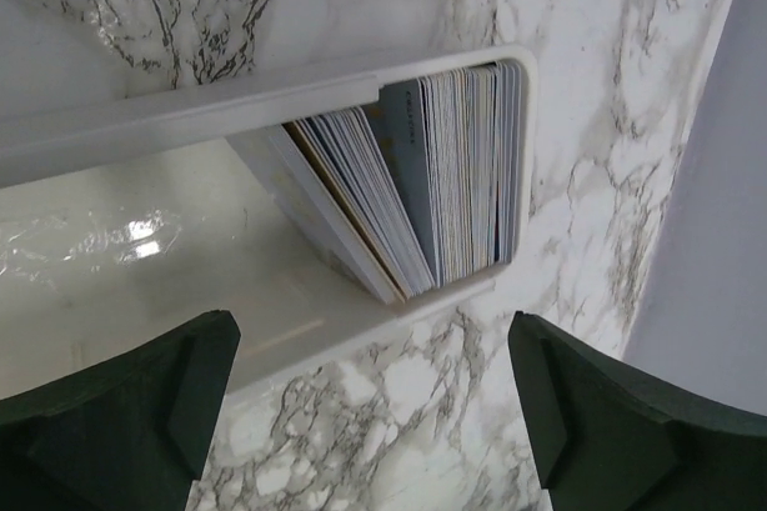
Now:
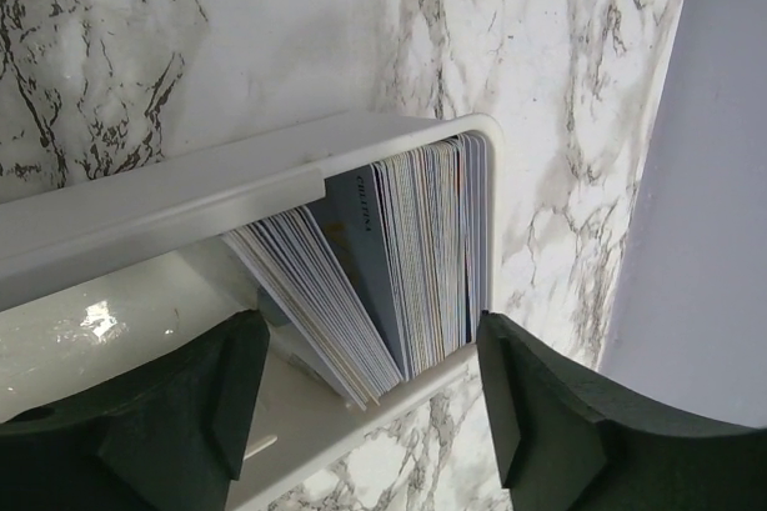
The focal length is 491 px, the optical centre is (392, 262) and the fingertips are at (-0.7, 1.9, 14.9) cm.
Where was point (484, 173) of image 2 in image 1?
[517, 100]
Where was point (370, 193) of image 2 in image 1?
[416, 106]
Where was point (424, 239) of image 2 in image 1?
[463, 152]
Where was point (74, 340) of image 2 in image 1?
[161, 226]
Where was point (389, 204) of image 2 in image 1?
[431, 118]
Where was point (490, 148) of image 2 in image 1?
[525, 78]
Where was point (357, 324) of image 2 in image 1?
[399, 225]
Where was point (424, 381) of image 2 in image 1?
[453, 289]
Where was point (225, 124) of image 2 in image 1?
[305, 43]
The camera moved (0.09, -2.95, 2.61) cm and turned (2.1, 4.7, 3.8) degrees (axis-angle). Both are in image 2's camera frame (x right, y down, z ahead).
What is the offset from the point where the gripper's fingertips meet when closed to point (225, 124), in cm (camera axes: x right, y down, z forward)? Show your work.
In image 1: (305, 43)
Lens distortion: small
With the camera's turn undone = (305, 43) rotated by (-2.1, -4.7, -3.8) degrees = (251, 68)
Parallax in y = 68 - 124 = -56 px
Pixels from centre = 68 - 262 = -194 px
Depth = (focal length × move down - pixels from centre × move ahead) / parallax = (491 × (-2.95) - (-194) × 2.61) / (-56) = (-1448.45 - (-506.34)) / (-56) = -942.11 / (-56) = 16.8 cm
Right of the camera = (x - centre x) × depth / focal length = (225 - 392) × 16.8 / 491 = -5.7 cm
Down from the camera = (y - centre y) × depth / focal length = (124 - 262) × 16.8 / 491 = -4.7 cm
Offset = (right, down, depth) - fingertips = (-5.7, -4.7, 16.8) - (-0.7, 1.9, 14.9) = (-5.0, -6.6, 1.9) cm
Would closing now pinch that exact spot? no
